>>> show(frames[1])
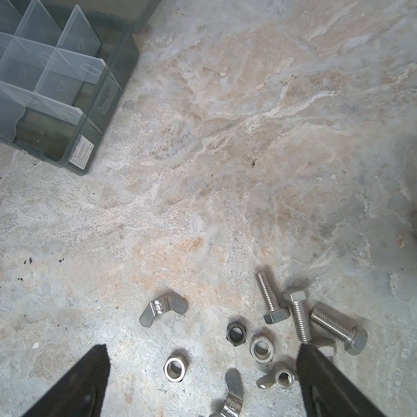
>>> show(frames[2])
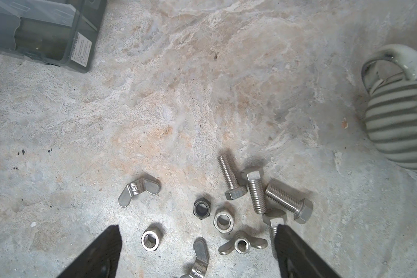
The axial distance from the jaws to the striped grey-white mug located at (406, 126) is 0.08 meters.
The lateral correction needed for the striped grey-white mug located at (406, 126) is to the right.
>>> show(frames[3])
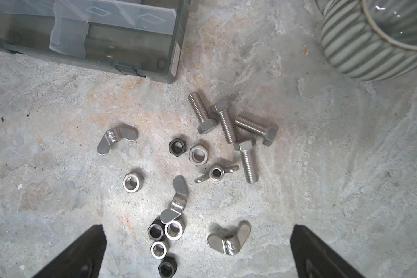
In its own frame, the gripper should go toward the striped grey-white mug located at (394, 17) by 0.22 meters to the right and 0.09 meters up.
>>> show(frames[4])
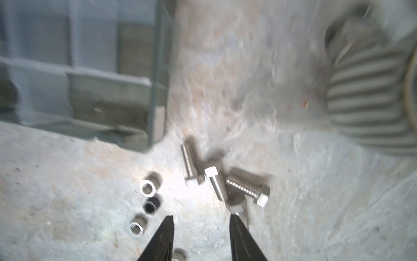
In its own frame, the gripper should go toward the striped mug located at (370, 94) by 0.12 meters to the right and 0.07 meters up.
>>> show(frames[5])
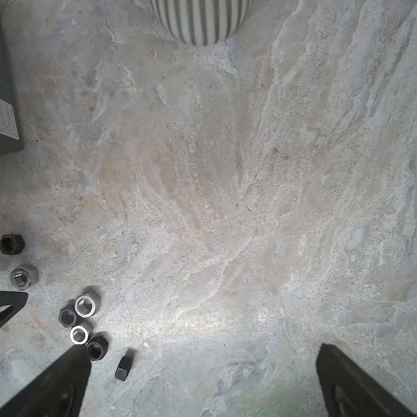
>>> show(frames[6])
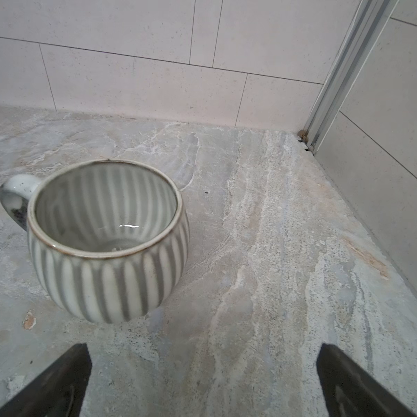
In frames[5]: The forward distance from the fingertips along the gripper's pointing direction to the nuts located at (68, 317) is 0.13 meters.
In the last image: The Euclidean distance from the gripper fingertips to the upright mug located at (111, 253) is 0.06 meters.
